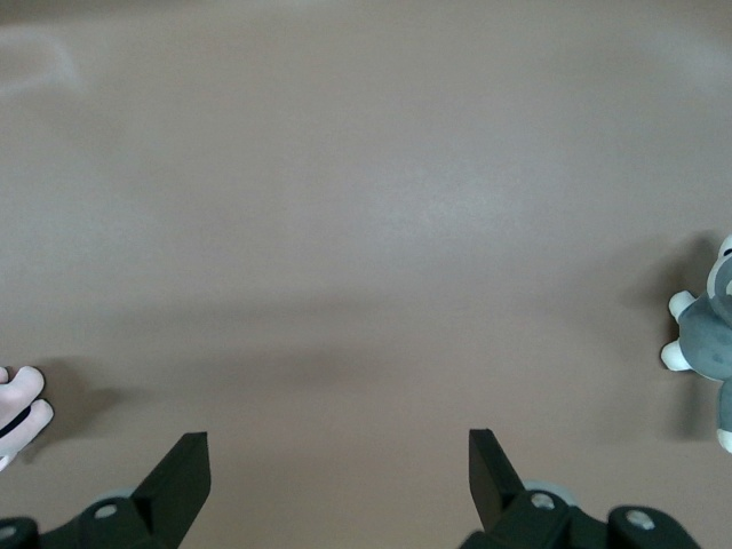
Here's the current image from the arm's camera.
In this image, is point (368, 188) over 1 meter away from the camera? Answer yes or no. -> no
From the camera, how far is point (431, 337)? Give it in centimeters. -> 63.2 centimeters
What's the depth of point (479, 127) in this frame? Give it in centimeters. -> 61.1 centimeters
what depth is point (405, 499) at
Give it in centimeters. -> 64.8 centimeters
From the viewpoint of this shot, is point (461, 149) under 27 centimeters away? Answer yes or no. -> no
